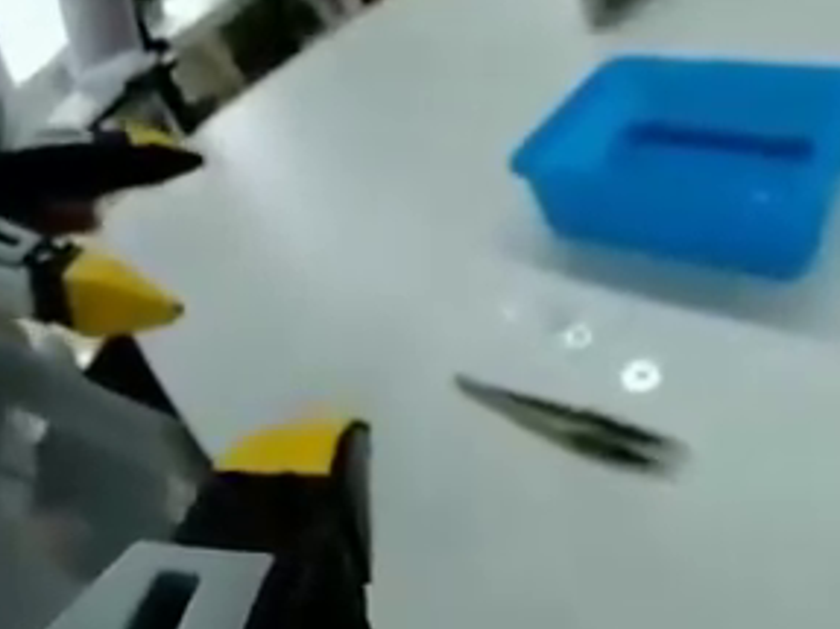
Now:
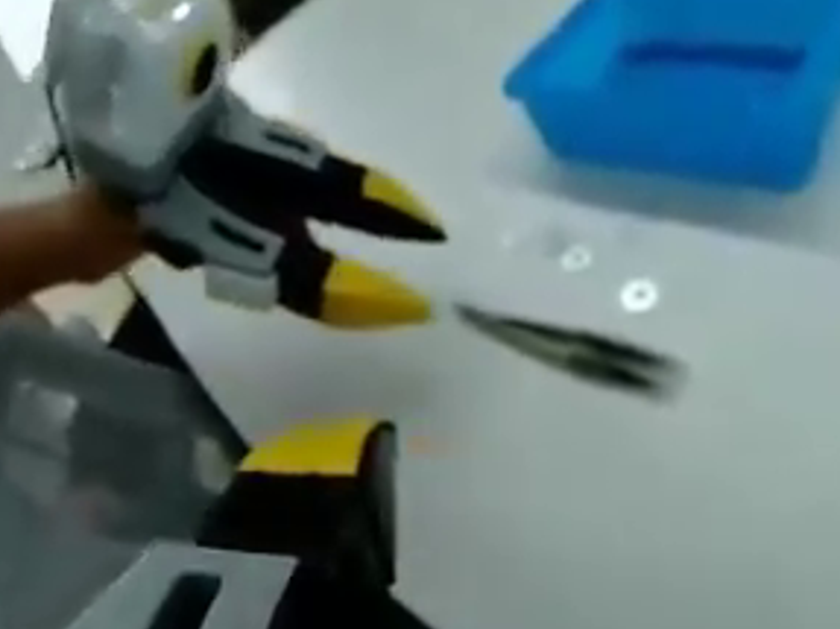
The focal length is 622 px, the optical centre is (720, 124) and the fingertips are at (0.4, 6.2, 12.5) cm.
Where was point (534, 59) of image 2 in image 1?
[539, 137]
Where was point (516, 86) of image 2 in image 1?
[522, 163]
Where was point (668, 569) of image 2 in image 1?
out of view
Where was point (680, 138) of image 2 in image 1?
[685, 225]
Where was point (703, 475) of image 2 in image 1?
[704, 550]
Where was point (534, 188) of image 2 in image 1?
[535, 265]
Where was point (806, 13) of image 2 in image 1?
[810, 104]
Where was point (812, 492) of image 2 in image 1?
[810, 565]
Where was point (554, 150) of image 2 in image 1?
[557, 229]
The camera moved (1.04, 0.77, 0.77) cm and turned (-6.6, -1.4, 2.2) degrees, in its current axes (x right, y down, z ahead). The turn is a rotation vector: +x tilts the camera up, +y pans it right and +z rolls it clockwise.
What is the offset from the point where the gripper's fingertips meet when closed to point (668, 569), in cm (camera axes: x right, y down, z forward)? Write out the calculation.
Same point in image 1: out of view, so can't triangulate
Depth by eye ~ 17.1 cm
Right of the camera ~ -1.8 cm
Down from the camera ~ 15.1 cm
Offset = (right, down, depth) - fingertips = (-1.8, 15.1, 17.1) - (0.4, 6.2, 12.5) = (-2.2, 8.9, 4.6) cm
Would the fingertips close on that exact spot? no
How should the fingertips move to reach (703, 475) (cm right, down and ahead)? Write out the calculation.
Same point in image 1: (704, 550)
Lens distortion: large, but it mostly cancels out here
Without the rotation = (704, 550) rotated by (6.6, 1.4, -2.2) degrees = (734, 452)
Parallax in x = 734 - 703 = 31 px
Pixels from centre = 734 - 720 = 14 px
Depth = (focal length * move right - pixels from centre * move ahead) / parallax = (622 * 1.04 - 14 * 0.77) / 31 = (646.88 - 10.78) / 31 = 636.1 / 31 = 20.5 cm
Right of the camera ~ -0.6 cm
Down from the camera ~ 13.0 cm
Offset = (right, down, depth) - fingertips = (-0.6, 13.0, 20.5) - (0.4, 6.2, 12.5) = (-1.0, 6.8, 8.0) cm
Would the fingertips close on that exact spot? no
